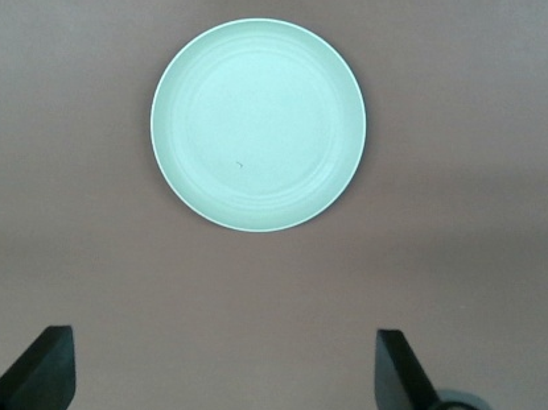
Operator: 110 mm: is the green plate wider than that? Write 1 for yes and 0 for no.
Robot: 1
